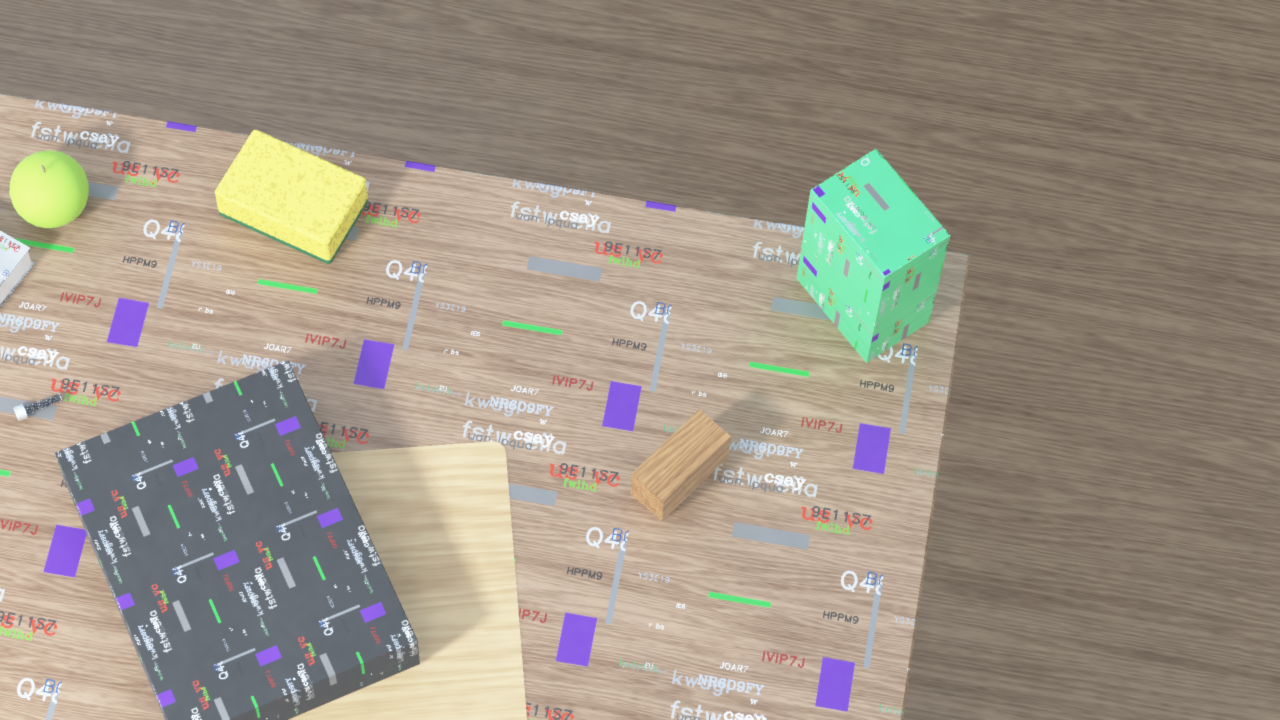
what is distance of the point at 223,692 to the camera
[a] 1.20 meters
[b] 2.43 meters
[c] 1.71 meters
b
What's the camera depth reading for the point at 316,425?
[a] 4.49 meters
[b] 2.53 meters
b
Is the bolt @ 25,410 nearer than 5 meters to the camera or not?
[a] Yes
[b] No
a
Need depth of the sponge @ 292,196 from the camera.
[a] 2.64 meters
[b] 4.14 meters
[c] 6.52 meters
a
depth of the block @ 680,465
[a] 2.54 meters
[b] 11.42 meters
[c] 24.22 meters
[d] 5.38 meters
a
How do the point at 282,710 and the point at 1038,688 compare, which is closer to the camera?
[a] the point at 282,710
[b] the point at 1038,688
a
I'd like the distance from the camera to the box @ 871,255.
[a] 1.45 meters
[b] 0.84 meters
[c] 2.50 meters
c
